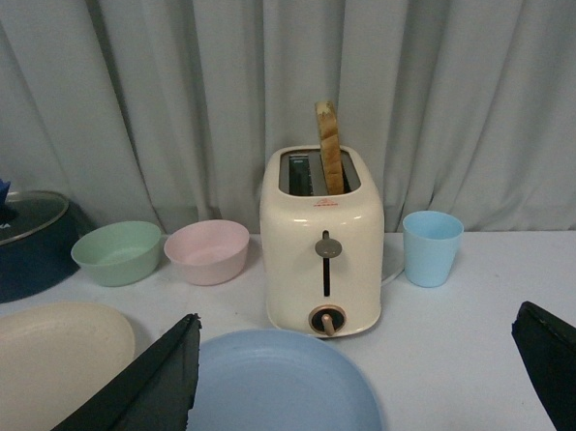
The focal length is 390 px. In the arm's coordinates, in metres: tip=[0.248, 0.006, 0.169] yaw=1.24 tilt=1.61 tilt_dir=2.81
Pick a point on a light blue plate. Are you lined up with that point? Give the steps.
Light blue plate: at (276, 400)
Spot straight below the gripper: below the picture
Error right in the picture ≈ -0.048 m
Error up in the picture ≈ 0.168 m
Picture right, in the arm's axes = (cos(yaw), sin(yaw)) = (cos(1.24), sin(1.24)) = (0.325, 0.946)
Picture up, in the arm's axes = (-sin(yaw), cos(yaw)) = (-0.946, 0.325)
Move = error right · picture right + error up · picture up = -0.048 · (0.325, 0.946) + 0.168 · (-0.946, 0.325) = (-0.175, 0.009) m
New position = tip + move = (0.248, 0.006) + (-0.175, 0.009) = (0.073, 0.015) m
Distance to move = √((-0.175)² + 0.009²) = 0.175 m
Lined up (within 0.02 m)? 0.175 ≥ 0.02, so no
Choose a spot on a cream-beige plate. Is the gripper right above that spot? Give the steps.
Cream-beige plate: at (58, 364)
Spot straight below the gripper: below the picture
Error right in the picture ≈ -0.285 m
Error up in the picture ≈ 0.215 m
Picture right, in the arm's axes = (cos(yaw), sin(yaw)) = (cos(1.24), sin(1.24)) = (0.325, 0.946)
Picture up, in the arm's axes = (-sin(yaw), cos(yaw)) = (-0.946, 0.325)
Move = error right · picture right + error up · picture up = -0.285 · (0.325, 0.946) + 0.215 · (-0.946, 0.325) = (-0.296, -0.200) m
New position = tip + move = (0.248, 0.006) + (-0.296, -0.200) = (-0.048, -0.194) m
Distance to move = √((-0.296)² + (-0.200)²) = 0.357 m
Lined up (within 0.02 m)? 0.357 ≥ 0.02, so no
